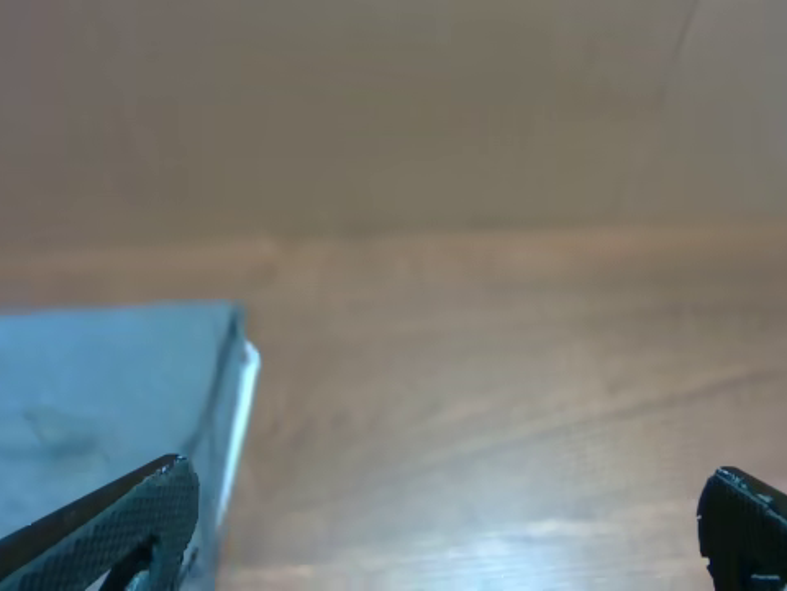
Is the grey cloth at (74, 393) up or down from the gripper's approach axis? Down.
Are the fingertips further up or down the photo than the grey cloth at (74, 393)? Down.
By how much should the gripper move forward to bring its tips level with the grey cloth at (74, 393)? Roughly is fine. 24 cm.
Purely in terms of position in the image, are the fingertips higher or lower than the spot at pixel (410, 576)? Higher.
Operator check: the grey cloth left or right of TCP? Left.
